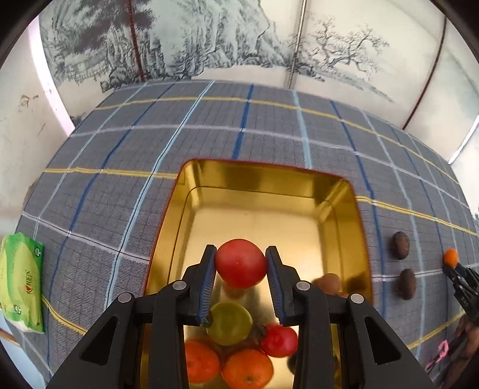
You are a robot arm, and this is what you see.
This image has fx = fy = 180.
> Find the depth of the red tomato at <280, 342>. Round it. Tell me briefly.
Estimated at 11 centimeters.
> How broad is the round red tomato-like fruit at <240, 262>? Round it. Tell me briefly.
My estimate is 3 centimeters.
> What's the depth of the round red tomato-like fruit at <240, 262> in this frame? Round it. Tell me briefly.
The depth is 10 centimeters.
> Estimate depth: the green tomato at <232, 324>. Round it. Tell me briefly.
11 centimeters.
